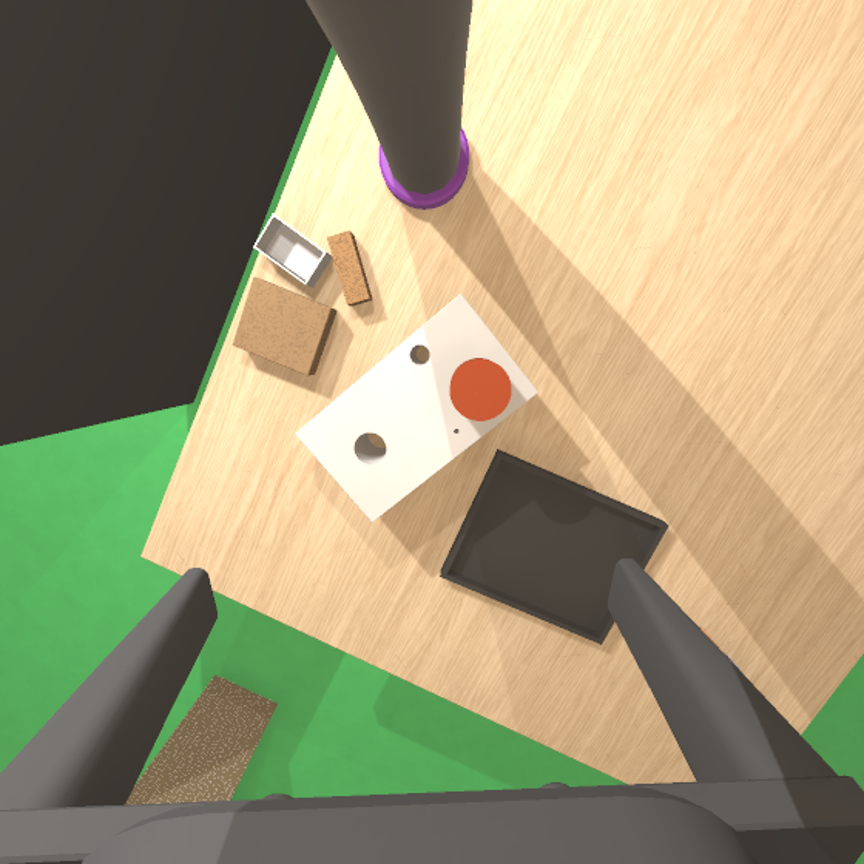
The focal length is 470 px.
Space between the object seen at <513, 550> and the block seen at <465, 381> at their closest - 0.036 metres
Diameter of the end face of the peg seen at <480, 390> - 0.054 metres
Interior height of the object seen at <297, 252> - 0.025 metres
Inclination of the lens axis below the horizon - 79°
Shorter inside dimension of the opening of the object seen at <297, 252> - 0.036 metres
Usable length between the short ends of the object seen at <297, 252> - 0.061 metres
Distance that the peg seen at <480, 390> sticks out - 0.039 metres
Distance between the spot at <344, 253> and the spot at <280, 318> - 0.095 metres
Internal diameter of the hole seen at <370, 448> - 0.032 metres
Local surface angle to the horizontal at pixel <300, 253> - 0°
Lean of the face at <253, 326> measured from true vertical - 90°
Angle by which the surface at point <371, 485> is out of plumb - 90°
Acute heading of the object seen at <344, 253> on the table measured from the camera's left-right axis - 74°
